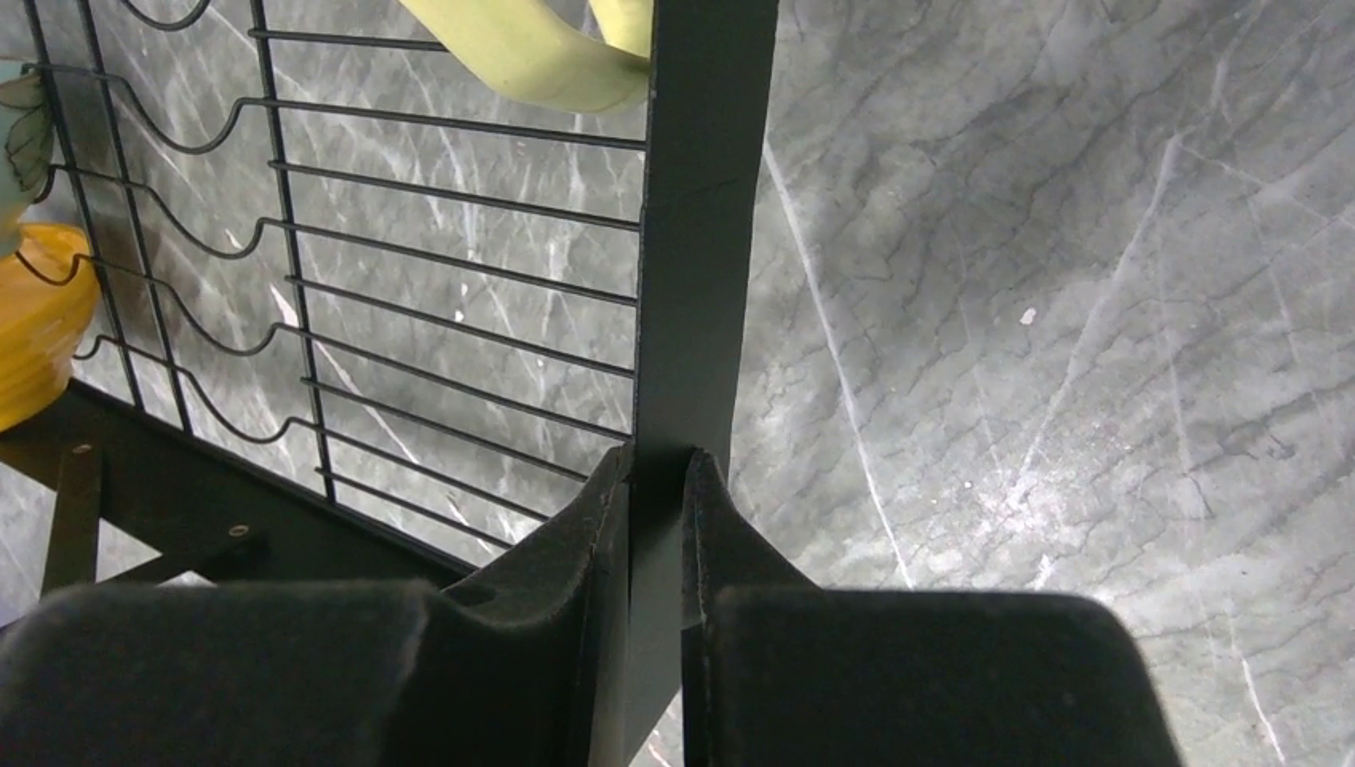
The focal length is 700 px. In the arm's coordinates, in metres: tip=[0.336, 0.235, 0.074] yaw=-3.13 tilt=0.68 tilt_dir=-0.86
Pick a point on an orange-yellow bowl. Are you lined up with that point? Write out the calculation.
Orange-yellow bowl: at (43, 310)
Spot straight below the gripper: (769, 376)
Gap right in the picture ≈ -0.286 m
Gap up in the picture ≈ -0.002 m
Picture right, in the arm's axes = (cos(yaw), sin(yaw)) = (cos(-3.13), sin(-3.13)) = (-1.000, -0.012)
Picture up, in the arm's axes = (-sin(yaw), cos(yaw)) = (0.012, -1.000)
Move = gap right · picture right + gap up · picture up = -0.286 · (-1.000, -0.012) + (-0.002) · (0.012, -1.000) = (0.286, 0.005) m
Target = tip + move = (0.336, 0.235) + (0.286, 0.005) = (0.622, 0.240) m
Length of the move = √(0.286² + 0.005²) = 0.286 m
Lined up (within 0.02 m)? 0.286 ≥ 0.02, so no
